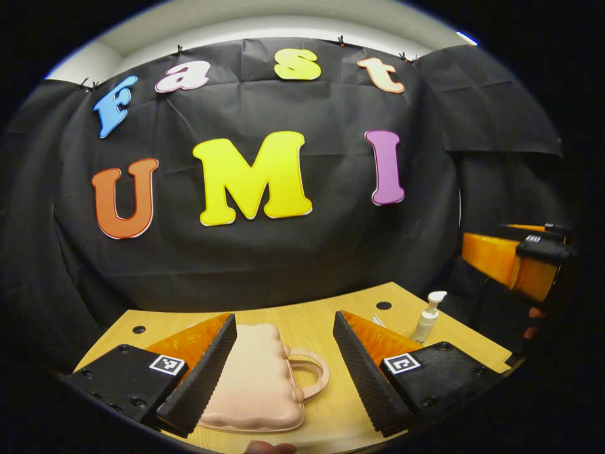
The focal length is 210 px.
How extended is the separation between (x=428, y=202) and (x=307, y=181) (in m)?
0.527

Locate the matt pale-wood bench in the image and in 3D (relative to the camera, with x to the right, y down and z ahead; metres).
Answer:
(329,315), at (0.090, 0.320, 0.584)

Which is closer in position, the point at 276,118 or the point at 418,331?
the point at 418,331

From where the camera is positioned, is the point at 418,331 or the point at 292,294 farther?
the point at 292,294

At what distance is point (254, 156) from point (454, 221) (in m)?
0.891

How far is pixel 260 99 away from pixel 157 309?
918 mm

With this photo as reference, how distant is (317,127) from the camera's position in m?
0.603

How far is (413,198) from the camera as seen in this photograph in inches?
28.13

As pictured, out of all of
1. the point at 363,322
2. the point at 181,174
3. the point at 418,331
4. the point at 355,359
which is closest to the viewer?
the point at 355,359

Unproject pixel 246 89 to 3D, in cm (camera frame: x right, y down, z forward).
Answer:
(-18.2, -53.8, 52.1)

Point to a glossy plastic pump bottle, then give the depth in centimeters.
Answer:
[428,317], 34.7 centimeters

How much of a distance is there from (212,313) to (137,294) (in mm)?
306

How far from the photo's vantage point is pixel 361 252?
700 millimetres

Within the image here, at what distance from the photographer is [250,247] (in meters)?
0.591

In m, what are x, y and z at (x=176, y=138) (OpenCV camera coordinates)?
(-0.393, -0.325, 0.492)

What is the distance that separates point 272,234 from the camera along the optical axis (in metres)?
0.604

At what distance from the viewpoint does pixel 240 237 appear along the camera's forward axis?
1.908 feet

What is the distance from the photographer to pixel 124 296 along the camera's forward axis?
492 mm

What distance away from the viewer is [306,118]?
590 millimetres
